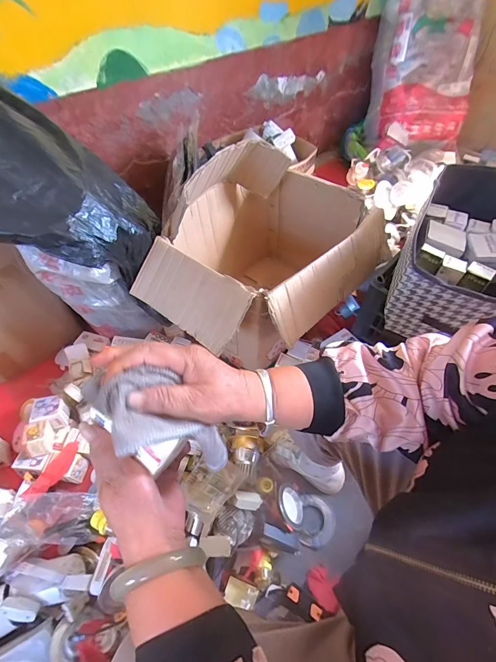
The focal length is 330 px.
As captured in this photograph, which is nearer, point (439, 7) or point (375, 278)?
point (375, 278)

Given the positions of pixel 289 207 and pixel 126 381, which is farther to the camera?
pixel 289 207

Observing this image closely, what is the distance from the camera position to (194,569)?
0.888 ft

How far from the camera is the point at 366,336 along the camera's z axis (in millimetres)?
943

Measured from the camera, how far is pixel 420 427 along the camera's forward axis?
31.9cm

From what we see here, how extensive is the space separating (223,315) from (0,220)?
0.421m

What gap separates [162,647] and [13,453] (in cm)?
77.7

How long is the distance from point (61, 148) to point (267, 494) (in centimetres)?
83.9

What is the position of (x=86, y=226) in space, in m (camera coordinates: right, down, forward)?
(-0.304, -0.196, 0.624)

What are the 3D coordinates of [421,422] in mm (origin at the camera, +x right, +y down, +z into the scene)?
(166, 88, 317)

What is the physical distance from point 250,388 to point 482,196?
837mm

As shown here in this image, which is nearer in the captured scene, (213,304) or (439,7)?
(213,304)

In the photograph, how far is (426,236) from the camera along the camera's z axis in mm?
812

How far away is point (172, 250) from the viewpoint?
0.752m

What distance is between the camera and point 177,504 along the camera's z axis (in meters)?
0.310

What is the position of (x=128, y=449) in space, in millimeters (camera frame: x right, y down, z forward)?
(-89, 89, 248)

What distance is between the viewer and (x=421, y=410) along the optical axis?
1.039ft

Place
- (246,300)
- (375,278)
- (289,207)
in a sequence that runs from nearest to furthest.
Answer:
1. (246,300)
2. (375,278)
3. (289,207)

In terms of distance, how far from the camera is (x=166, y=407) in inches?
10.46

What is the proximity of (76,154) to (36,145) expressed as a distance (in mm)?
70

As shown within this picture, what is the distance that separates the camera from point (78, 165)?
655 mm

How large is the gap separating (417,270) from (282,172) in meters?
0.569

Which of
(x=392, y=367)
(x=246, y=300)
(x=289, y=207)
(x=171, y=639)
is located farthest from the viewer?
(x=289, y=207)
